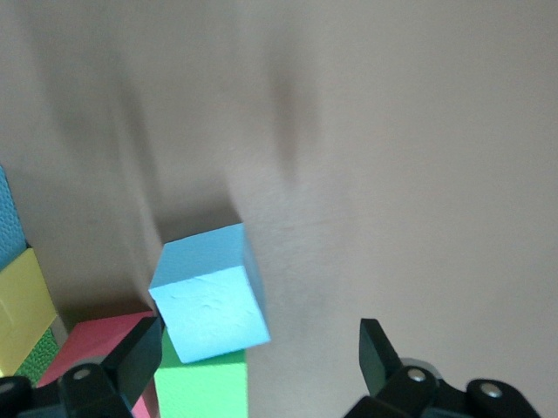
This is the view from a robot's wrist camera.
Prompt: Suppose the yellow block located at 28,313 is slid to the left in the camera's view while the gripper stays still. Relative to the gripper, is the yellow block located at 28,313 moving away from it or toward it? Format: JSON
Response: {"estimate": "away from it"}

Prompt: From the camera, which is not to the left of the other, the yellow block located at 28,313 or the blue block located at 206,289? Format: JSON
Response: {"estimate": "the blue block"}

